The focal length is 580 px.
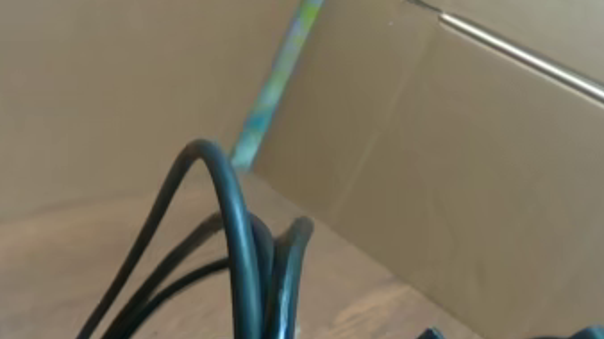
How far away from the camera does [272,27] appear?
3.322 ft

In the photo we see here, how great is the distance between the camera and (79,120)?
75.7 centimetres

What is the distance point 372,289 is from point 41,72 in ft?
2.023

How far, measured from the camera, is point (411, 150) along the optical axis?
1017mm

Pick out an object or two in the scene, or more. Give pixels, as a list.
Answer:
- strands (243, 266)

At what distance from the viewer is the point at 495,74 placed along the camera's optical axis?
93.2cm

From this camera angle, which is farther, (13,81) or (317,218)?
(317,218)

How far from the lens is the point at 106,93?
0.771 m

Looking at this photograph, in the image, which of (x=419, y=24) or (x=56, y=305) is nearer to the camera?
(x=56, y=305)

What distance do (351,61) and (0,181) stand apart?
0.615 meters

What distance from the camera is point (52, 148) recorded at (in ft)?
2.447

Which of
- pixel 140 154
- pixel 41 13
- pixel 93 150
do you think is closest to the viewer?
pixel 41 13

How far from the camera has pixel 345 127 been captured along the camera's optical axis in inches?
42.33

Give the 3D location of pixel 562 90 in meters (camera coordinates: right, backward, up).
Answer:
(0.389, -0.889, 0.120)

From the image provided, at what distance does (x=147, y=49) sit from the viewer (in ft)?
2.594

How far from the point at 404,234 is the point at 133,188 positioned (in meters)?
0.477

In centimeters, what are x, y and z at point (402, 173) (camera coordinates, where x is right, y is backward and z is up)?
(17.5, -103.0, -0.8)

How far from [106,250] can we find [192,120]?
28.2 cm
